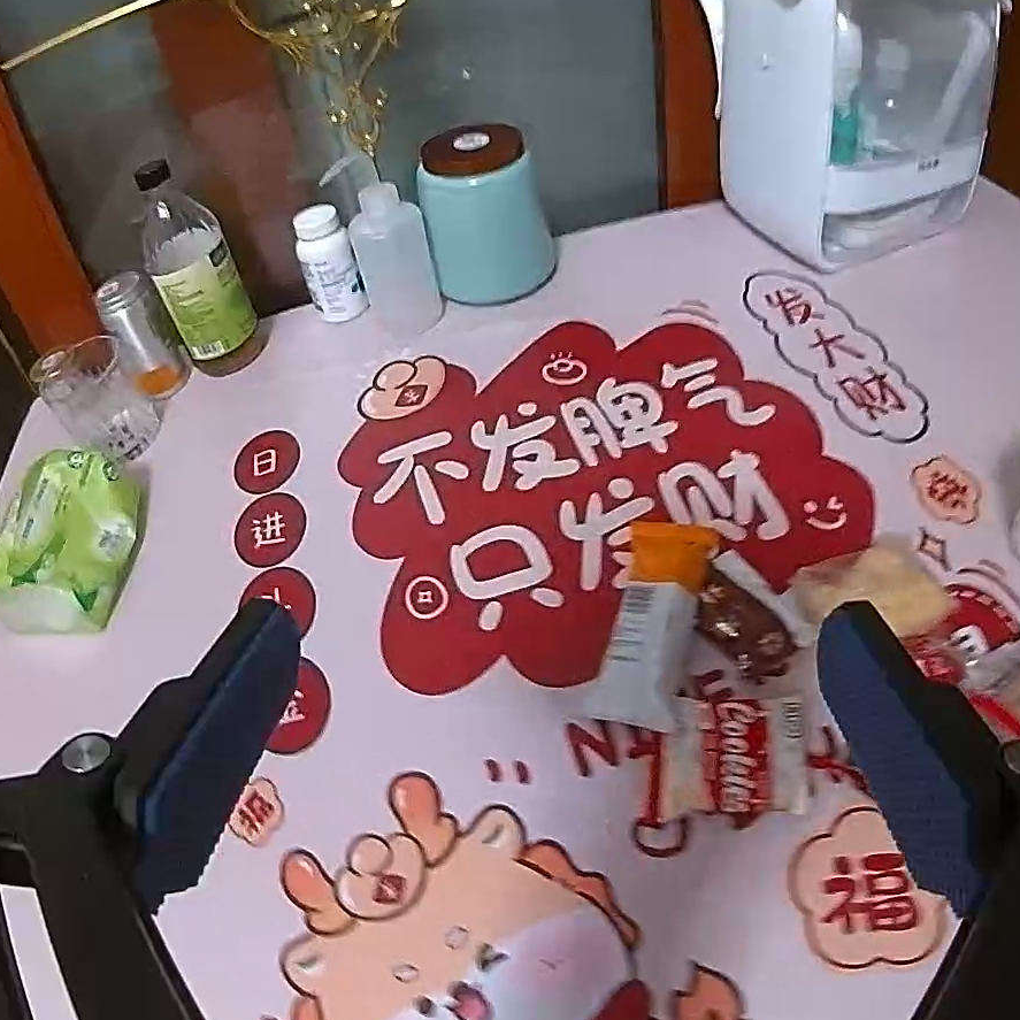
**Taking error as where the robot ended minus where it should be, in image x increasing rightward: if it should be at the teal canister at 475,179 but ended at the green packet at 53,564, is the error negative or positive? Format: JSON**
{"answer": "negative"}

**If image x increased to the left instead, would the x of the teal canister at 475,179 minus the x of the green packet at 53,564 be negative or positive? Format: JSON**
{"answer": "negative"}

